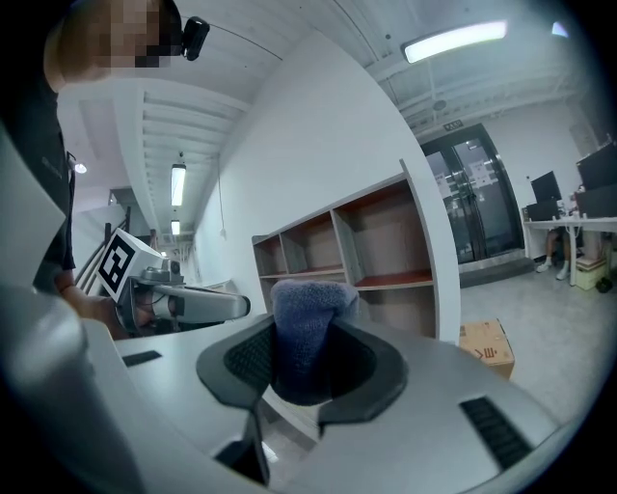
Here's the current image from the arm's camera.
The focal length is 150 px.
Along the viewing direction, how far away is the cloth at pixel (307,332)?
a: 7.9 cm
b: 16.0 cm
c: 32.6 cm
a
From the camera's point of view, how much farther is the surface at (237,259) than the surface at (324,319)?
a: 94.4 cm
b: 201.5 cm
c: 137.9 cm
c
I'd like the distance from the camera to the surface at (401,263).
a: 46.0 cm
b: 93.4 cm
a
Next: the surface at (228,201) or the surface at (212,252), which is closer to the camera?
a: the surface at (228,201)
b: the surface at (212,252)
a
the surface at (434,261) further from lens than the surface at (323,316)
a: No
b: Yes
b
